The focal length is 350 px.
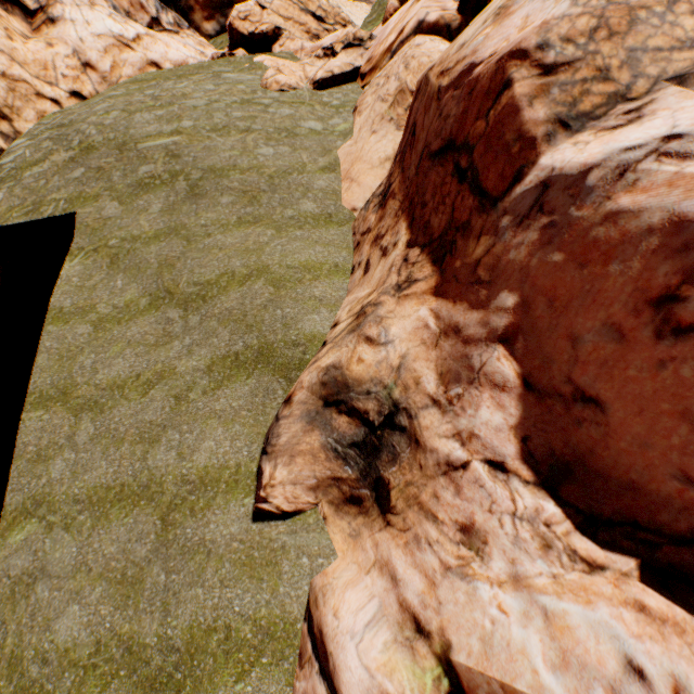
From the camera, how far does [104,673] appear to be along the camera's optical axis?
683 cm

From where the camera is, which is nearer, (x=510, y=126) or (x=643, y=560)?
(x=643, y=560)

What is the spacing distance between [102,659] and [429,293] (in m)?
9.88

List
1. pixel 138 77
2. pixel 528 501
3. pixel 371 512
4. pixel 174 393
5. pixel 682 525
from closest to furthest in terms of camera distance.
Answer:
pixel 682 525 → pixel 528 501 → pixel 371 512 → pixel 174 393 → pixel 138 77

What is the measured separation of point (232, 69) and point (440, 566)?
27356mm

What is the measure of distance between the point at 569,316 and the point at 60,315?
14726mm

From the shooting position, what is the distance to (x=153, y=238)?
13.1m

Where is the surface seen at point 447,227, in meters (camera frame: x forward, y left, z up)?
(6.87, -1.99, 2.37)

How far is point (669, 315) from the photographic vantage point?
11.3 ft

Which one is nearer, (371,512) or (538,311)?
(538,311)

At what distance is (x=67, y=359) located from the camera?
11.0 metres

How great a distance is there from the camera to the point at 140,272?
40.6ft

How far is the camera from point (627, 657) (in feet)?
11.0

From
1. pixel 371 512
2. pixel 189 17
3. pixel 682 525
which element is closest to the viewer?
pixel 682 525

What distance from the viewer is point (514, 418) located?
203 inches

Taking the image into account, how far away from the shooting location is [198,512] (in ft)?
25.6

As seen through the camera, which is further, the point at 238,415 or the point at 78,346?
the point at 78,346

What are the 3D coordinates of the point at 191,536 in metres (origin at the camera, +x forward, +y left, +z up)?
(7.58, 3.40, -4.13)

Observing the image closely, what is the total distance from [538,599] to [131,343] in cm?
1175

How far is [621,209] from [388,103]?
42.8 ft

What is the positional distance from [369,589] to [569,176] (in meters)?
7.11

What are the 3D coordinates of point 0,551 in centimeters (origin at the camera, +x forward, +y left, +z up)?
(867, 866, -511)

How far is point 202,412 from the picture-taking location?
361 inches
